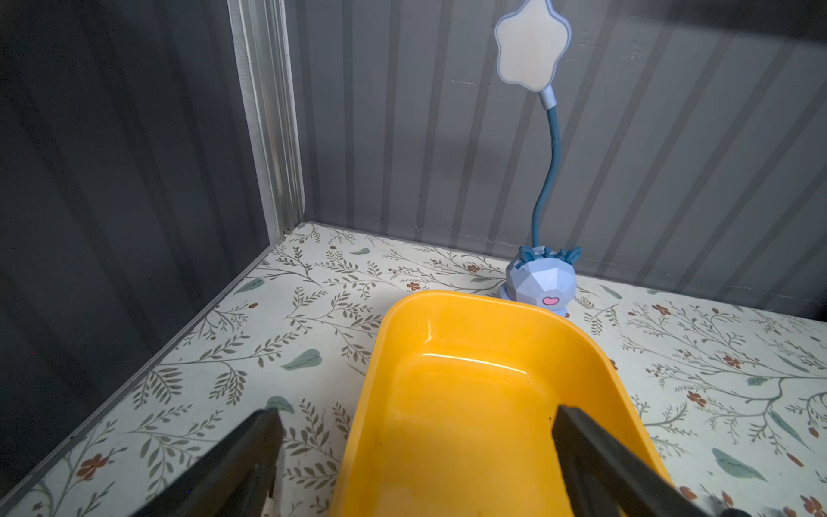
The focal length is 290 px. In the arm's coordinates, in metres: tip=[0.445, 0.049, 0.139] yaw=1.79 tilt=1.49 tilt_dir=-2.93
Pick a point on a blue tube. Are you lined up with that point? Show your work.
Blue tube: pixel (552, 110)
Going straight down, the gripper lands: below the image
Offset right in the image ≈ 0.093 m
Offset up in the image ≈ 0.177 m
Image right, in the arm's axes = (cos(yaw), sin(yaw)) = (cos(1.79), sin(1.79)) = (-0.217, 0.976)
Image up, in the arm's axes = (-sin(yaw), cos(yaw)) = (-0.976, -0.217)
Move = offset right × image right + offset up × image up = 0.093 × (-0.217, 0.976) + 0.177 × (-0.976, -0.217) = (-0.193, 0.052) m
Goal = tip + move = (0.445, 0.049) + (-0.193, 0.052) = (0.252, 0.101) m
Length of the move = √((-0.193)² + 0.052²) = 0.200 m
Lined up (within 0.02 m)? 0.200 ≥ 0.02, so no
